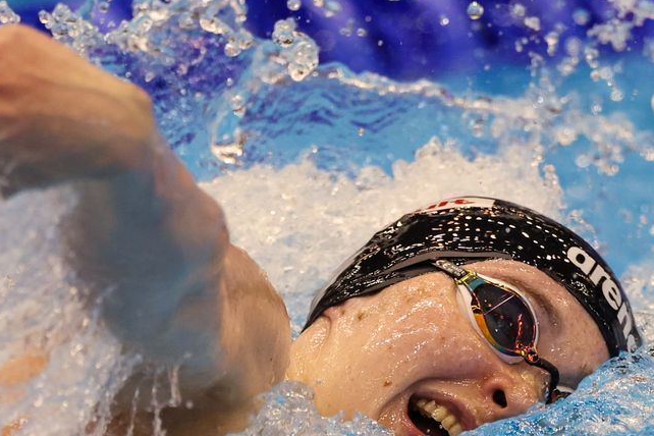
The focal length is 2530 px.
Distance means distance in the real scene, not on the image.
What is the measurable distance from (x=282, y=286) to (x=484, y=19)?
2845mm

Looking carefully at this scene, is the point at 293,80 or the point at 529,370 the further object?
the point at 293,80

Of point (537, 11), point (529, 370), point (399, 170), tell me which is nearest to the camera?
point (529, 370)

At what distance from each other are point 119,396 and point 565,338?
3.39 ft

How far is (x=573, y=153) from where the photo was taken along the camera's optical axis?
6775mm

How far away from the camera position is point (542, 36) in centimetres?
761

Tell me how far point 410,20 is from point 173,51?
1077 millimetres

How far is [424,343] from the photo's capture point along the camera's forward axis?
322 cm

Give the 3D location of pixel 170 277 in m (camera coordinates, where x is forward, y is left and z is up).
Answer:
(2.24, 0.14, -0.05)

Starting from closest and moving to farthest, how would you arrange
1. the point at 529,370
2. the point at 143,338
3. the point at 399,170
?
the point at 143,338
the point at 529,370
the point at 399,170

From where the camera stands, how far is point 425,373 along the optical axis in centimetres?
324

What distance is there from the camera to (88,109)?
6.41 feet

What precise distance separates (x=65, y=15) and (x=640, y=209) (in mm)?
2243

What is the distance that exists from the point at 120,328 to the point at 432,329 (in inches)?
37.8

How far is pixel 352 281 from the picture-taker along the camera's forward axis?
11.7ft

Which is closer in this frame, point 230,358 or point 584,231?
point 230,358

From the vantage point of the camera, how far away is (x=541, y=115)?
652 centimetres

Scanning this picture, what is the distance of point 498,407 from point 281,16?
3969mm

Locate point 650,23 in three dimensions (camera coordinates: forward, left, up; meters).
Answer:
(7.83, -1.00, 0.60)

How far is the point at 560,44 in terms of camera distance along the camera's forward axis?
7.68 meters

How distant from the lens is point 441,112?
6240 millimetres

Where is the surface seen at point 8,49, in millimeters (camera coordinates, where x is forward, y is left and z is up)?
(1902, 239, 126)
